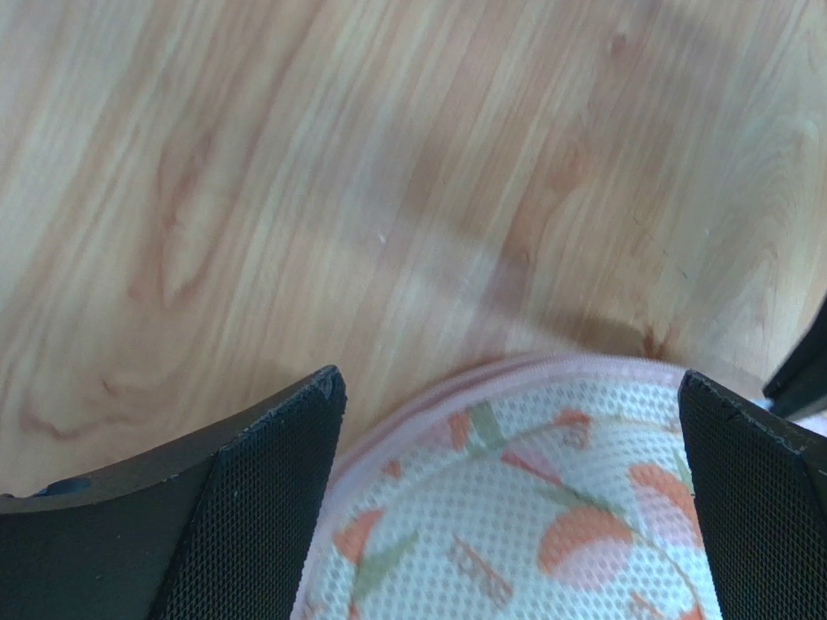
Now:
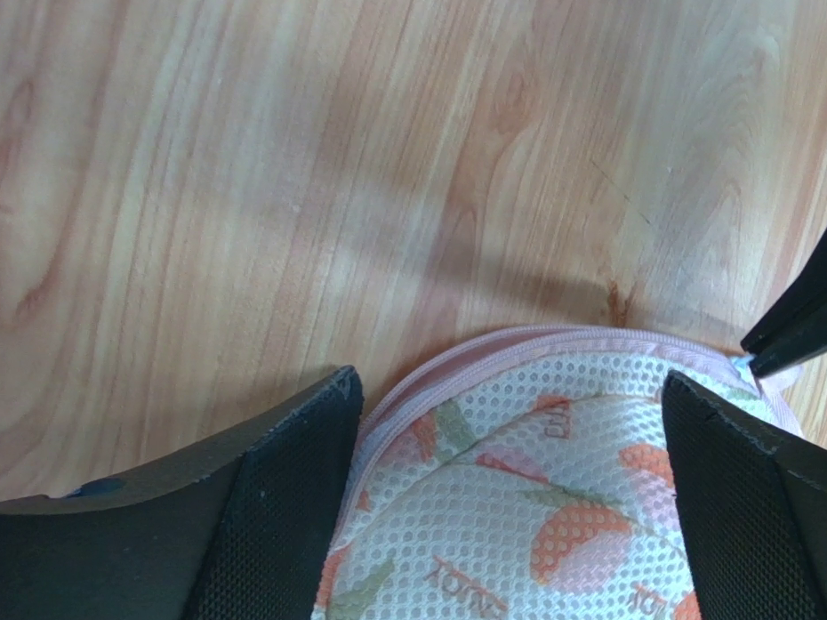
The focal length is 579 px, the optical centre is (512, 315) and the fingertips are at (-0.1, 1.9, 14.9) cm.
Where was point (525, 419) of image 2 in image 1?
[548, 428]
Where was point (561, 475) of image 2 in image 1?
[574, 479]
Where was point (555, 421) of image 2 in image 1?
[574, 432]
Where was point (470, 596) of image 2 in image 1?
[481, 575]
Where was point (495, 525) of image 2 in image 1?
[510, 515]
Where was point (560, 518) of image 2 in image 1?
[569, 517]
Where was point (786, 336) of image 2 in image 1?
[799, 383]
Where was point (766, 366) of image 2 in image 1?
[783, 412]
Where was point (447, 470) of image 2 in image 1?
[474, 461]
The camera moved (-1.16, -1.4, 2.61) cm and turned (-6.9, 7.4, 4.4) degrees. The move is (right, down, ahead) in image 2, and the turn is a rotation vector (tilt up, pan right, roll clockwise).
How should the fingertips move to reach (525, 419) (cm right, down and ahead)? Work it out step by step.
Same point in image 1: (548, 428)
Lens distortion: small
Corrected for the turn = (548, 428) rotated by (6.9, -7.4, -4.4) degrees = (479, 357)
Shift in y = 357 − 419 = -62 px
Pixels from centre = 357 − 315 = 42 px
Depth = (focal length × move down − pixels from centre × move ahead) ÷ shift = (579 × (-1.4) − 42 × 2.61) ÷ (-62) = (-810.6 − 109.62) ÷ (-62) = -920.22 ÷ (-62) = 14.8 cm
Right of the camera = (x − centre x) × depth ÷ focal length = (525 − 512) × 14.8 ÷ 579 = 0.3 cm
Down from the camera = (y − centre y) × depth ÷ focal length = (419 − 315) × 14.8 ÷ 579 = 2.7 cm
Offset = (right, down, depth) − fingertips = (0.3, 2.7, 14.8) − (-0.1, 1.9, 14.9) = (0.4, 0.8, -0.1) cm
Would the fingertips close on that exact spot? yes
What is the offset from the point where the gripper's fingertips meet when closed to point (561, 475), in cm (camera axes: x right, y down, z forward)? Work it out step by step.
Same point in image 1: (574, 479)
Lens distortion: small
Corrected for the turn = (574, 479) rotated by (6.9, -7.4, -4.4) degrees = (508, 403)
Shift in y = 403 − 475 = -72 px
Pixels from centre = 403 − 315 = 88 px
Depth = (focal length × move down − pixels from centre × move ahead) ÷ shift = (579 × (-1.4) − 88 × 2.61) ÷ (-72) = (-810.6 − 229.68) ÷ (-72) = -1040.28 ÷ (-72) = 14.4 cm
Right of the camera = (x − centre x) × depth ÷ focal length = (561 − 512) × 14.4 ÷ 579 = 1.2 cm
Down from the camera = (y − centre y) × depth ÷ focal length = (475 − 315) × 14.4 ÷ 579 = 4.0 cm
Offset = (right, down, depth) − fingertips = (1.2, 4.0, 14.4) − (-0.1, 1.9, 14.9) = (1.3, 2.1, -0.5) cm
Would the fingertips close on that exact spot? yes
